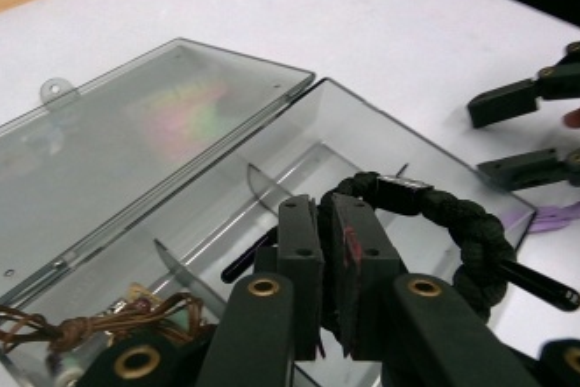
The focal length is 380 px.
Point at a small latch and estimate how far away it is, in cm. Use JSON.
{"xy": [58, 95], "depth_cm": 23.1}
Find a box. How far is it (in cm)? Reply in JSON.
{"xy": [158, 156], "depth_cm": 21.5}
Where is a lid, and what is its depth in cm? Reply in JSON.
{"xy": [32, 195], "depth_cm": 19.2}
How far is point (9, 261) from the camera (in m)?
0.144
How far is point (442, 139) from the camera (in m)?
0.253
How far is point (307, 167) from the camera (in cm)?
22.3
